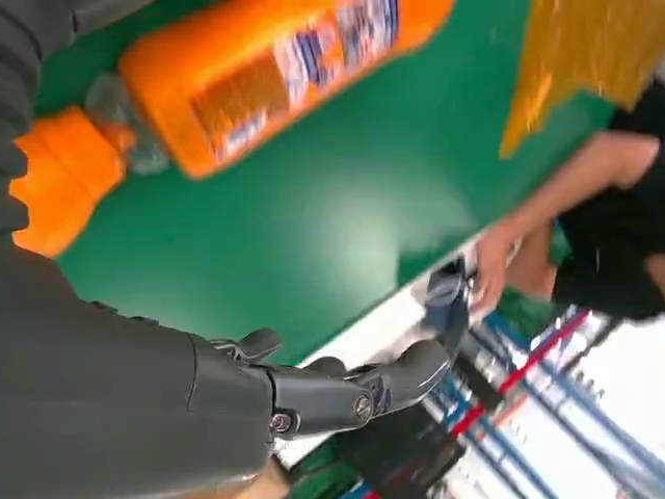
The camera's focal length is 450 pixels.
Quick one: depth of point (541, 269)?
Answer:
I'd say 112.4cm.
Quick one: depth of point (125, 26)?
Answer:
I'd say 28.1cm.
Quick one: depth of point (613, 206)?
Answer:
I'd say 95.5cm.
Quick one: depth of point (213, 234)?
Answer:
I'd say 45.1cm.
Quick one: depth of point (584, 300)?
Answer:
I'd say 109.7cm.
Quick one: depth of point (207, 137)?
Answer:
I'd say 27.7cm.
